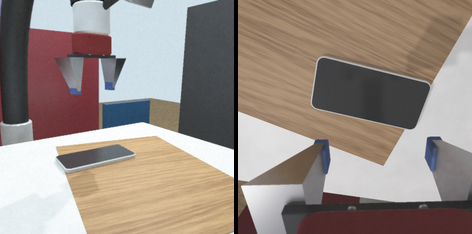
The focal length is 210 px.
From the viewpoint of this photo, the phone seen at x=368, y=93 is 28.5 centimeters away.
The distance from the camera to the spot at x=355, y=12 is 25.3 centimeters.
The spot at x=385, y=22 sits 25.5 centimeters from the camera.
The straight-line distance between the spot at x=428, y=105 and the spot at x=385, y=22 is 12.8 centimeters.
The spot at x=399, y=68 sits 27.7 centimeters from the camera.
